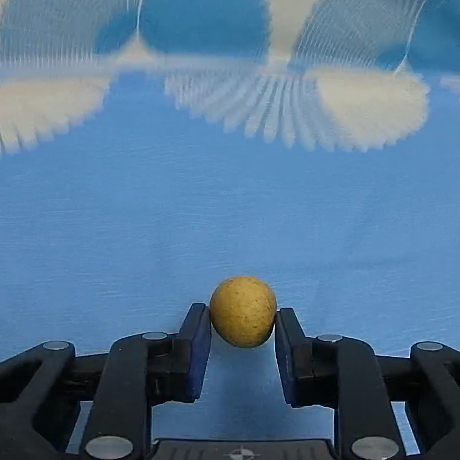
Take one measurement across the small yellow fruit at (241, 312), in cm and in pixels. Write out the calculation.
Actual size ≈ 2.4 cm
Edge pixels: (234, 347), (249, 276)
Size in pixels = √((249 - 234)² + (347 - 276)²) = 73 px
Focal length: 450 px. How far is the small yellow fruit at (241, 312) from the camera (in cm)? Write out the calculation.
Depth = focal length · actual size / size in pixels = 450 · 2.4 / 73 = 14.8 cm
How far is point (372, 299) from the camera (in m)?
0.219
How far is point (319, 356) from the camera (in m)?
0.102
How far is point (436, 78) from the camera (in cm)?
46.9
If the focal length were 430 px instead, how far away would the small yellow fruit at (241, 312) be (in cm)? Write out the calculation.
Depth = focal length · actual size / size in pixels = 430 · 2.4 / 73 = 14.1 cm
